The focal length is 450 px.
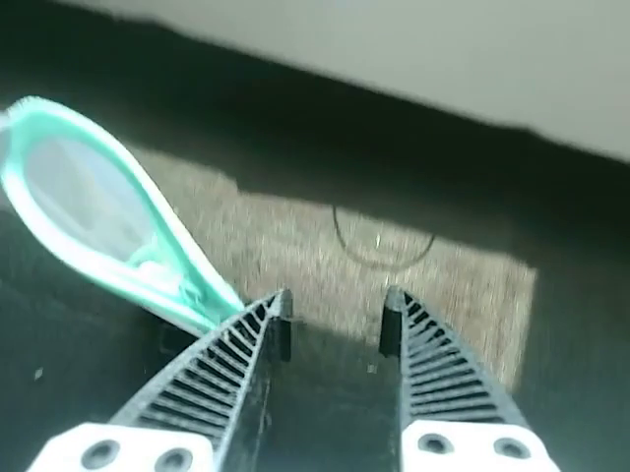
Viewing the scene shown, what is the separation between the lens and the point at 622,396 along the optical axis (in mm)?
352

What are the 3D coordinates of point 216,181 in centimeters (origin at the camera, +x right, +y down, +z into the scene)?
(-9.0, -4.6, 43.1)

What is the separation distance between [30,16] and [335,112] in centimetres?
37.5

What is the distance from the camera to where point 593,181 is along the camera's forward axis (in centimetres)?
43.7

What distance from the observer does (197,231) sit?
0.409m

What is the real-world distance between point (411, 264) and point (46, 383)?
0.302 metres

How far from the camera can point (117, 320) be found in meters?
0.346

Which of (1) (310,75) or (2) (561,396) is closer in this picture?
(2) (561,396)

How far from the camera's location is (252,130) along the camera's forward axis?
1.498ft

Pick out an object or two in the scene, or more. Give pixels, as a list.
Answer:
- pouch [88, 206]

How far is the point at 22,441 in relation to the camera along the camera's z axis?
31.1 cm

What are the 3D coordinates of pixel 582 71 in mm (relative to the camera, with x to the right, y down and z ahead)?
(221, -128, 364)

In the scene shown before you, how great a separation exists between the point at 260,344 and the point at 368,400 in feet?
0.874

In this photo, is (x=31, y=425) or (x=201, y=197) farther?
(x=201, y=197)

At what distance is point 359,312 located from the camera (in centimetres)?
37.9

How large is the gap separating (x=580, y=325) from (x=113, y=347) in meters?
0.377

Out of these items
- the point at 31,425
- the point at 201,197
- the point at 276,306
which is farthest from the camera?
the point at 201,197

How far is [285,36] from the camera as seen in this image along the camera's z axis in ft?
1.440
